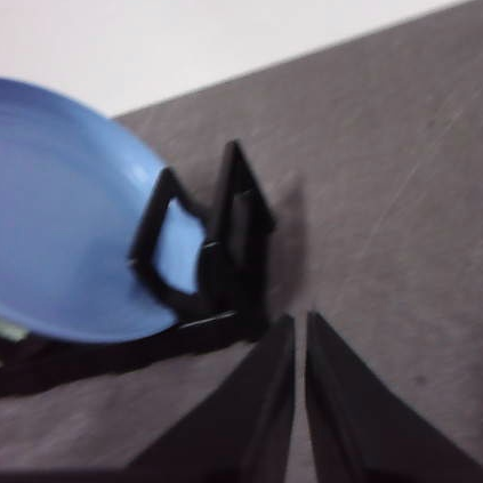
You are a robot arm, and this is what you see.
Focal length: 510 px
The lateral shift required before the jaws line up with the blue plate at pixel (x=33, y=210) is 17 centimeters to the left.
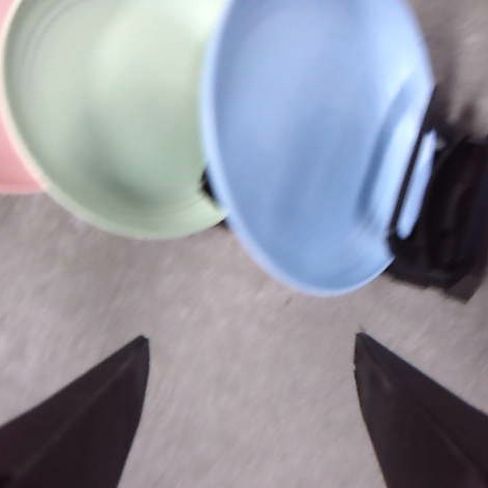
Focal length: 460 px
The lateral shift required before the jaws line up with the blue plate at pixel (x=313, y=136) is 4 centimeters to the right.
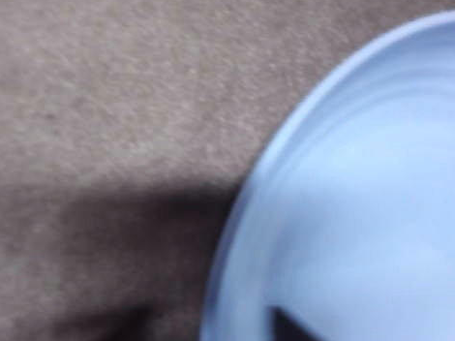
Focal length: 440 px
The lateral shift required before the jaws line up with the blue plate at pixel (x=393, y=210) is 7 centimeters to the right.
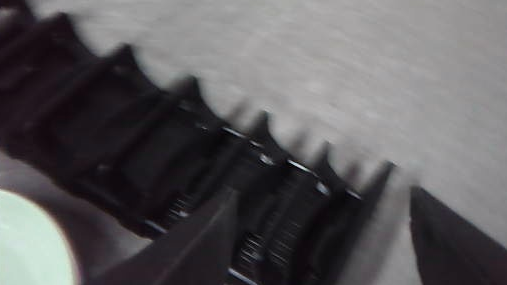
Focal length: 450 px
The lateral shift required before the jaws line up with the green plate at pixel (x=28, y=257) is 22 centimeters to the left.
